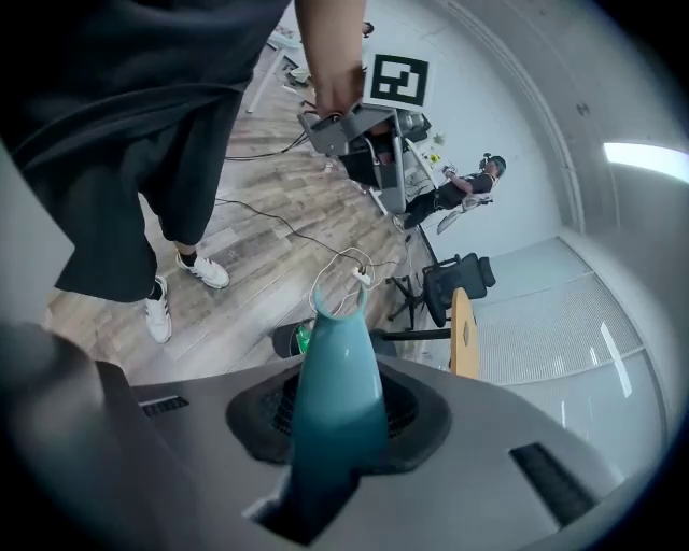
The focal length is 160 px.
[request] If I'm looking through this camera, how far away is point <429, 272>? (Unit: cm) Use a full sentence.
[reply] From the lens, point <429, 272> is about 139.2 cm away.
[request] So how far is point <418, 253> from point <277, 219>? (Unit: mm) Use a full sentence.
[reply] Measured point to point, point <418, 253> and point <277, 219> are 2263 mm apart.
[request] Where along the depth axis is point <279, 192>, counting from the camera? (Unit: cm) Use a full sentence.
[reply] From the lens, point <279, 192> is about 104.9 cm away.
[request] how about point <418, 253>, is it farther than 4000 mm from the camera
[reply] no
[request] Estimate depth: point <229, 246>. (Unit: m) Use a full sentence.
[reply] Relative to the camera, point <229, 246> sits at a depth of 0.760 m.
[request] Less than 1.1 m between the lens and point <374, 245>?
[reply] no
